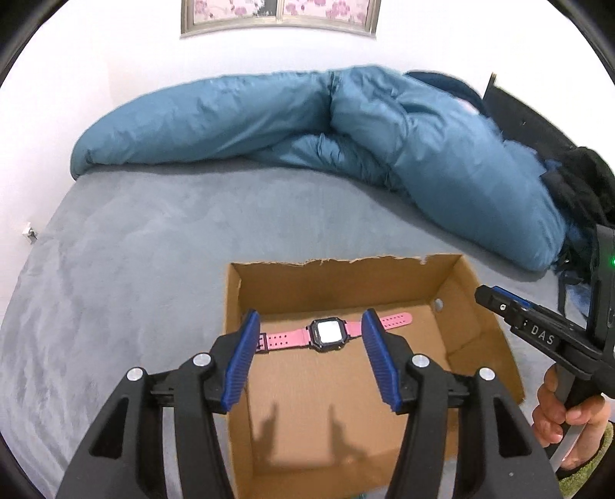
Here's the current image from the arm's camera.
Taking depth into account, the pink digital watch at (x=325, y=333) and the cardboard box at (x=481, y=338) are 20.5 centimeters apart.
Relative to the camera, the cardboard box at (x=481, y=338) sits at a depth of 22.8 centimeters.
Point (x=427, y=180) is at a depth of 38.6 centimeters.
Point (x=318, y=257) sits 39.0 centimeters from the camera.
Measured point to point, point (x=330, y=176) and point (x=416, y=376) are 55.4 centimeters apart.
In this image, the depth of the pink digital watch at (x=325, y=333) is roughly 28.4 centimeters.
